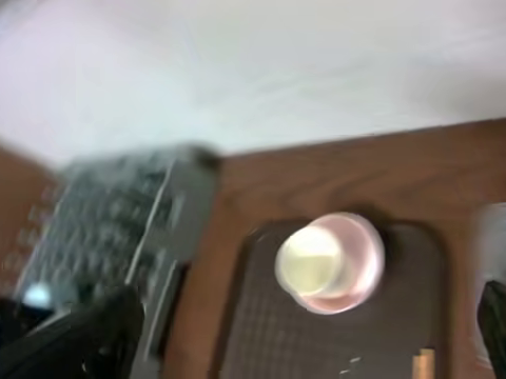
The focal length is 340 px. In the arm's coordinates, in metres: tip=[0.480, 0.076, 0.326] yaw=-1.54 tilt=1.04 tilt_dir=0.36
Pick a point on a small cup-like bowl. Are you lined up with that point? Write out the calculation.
Small cup-like bowl: pixel (354, 232)
Spot straight below the gripper: (461, 367)
Offset right in the picture ≈ -0.087 m
Offset up in the picture ≈ 0.149 m
Picture right, in the arm's axes = (cos(yaw), sin(yaw)) = (cos(-1.54), sin(-1.54)) = (0.031, -1.000)
Picture up, in the arm's axes = (-sin(yaw), cos(yaw)) = (1.000, 0.031)
Move = offset right · picture right + offset up · picture up = -0.087 · (0.031, -1.000) + 0.149 · (1.000, 0.031) = (0.146, 0.092) m
Goal = tip + move = (0.480, 0.076) + (0.146, 0.092) = (0.626, 0.168) m
Length of the move = √(0.146² + 0.092²) = 0.173 m
Lined up (within 0.02 m)? 0.173 ≥ 0.02, so no
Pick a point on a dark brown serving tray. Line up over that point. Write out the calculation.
Dark brown serving tray: pixel (281, 342)
Spot straight below the gripper: (461, 367)
Offset right in the picture ≈ -0.212 m
Offset up in the picture ≈ 0.032 m
Picture right, in the arm's axes = (cos(yaw), sin(yaw)) = (cos(-1.54), sin(-1.54)) = (0.031, -1.000)
Picture up, in the arm's axes = (-sin(yaw), cos(yaw)) = (1.000, 0.031)
Move = offset right · picture right + offset up · picture up = -0.212 · (0.031, -1.000) + 0.032 · (1.000, 0.031) = (0.025, 0.213) m
Goal = tip + move = (0.480, 0.076) + (0.025, 0.213) = (0.505, 0.289) m
Length of the move = √(0.025² + 0.213²) = 0.214 m
Lined up already (within 0.02 m)? 0.214 ≥ 0.02, so no
